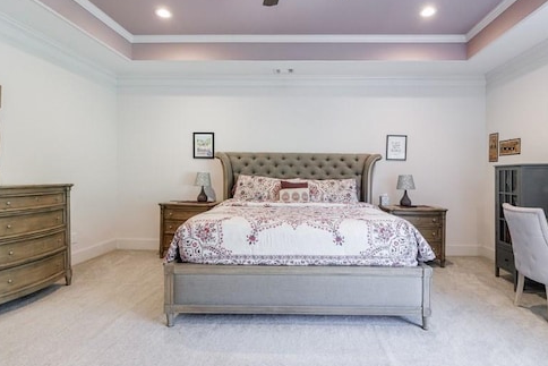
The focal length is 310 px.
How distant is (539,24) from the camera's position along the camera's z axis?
284 centimetres

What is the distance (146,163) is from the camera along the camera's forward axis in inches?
198

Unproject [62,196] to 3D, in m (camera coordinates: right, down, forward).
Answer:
(-2.16, 0.13, 3.43)

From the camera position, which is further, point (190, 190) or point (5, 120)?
point (190, 190)

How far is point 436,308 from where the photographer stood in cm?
280

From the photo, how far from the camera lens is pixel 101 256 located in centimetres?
468

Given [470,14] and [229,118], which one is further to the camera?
[229,118]

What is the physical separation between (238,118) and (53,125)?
7.54ft

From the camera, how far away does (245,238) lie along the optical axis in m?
2.55

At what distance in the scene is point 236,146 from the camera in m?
4.87

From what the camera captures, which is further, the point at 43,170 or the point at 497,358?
the point at 43,170

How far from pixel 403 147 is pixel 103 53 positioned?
14.1 feet

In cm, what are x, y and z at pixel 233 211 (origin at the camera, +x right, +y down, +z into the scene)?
(-38, 27, 315)

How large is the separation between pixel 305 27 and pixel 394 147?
7.11 feet

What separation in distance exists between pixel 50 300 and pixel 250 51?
138 inches

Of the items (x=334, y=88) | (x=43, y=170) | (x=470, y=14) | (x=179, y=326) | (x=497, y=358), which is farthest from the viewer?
(x=334, y=88)

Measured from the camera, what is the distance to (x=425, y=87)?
14.9 feet

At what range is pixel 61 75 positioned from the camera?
404 cm

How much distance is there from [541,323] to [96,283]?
426 cm

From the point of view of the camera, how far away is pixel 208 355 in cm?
221

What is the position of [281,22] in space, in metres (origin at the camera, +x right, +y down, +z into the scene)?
(0.10, -1.91, 3.67)

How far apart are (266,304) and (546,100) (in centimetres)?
371

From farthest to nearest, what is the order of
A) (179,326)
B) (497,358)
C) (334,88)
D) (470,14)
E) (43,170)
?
(334,88), (43,170), (470,14), (179,326), (497,358)
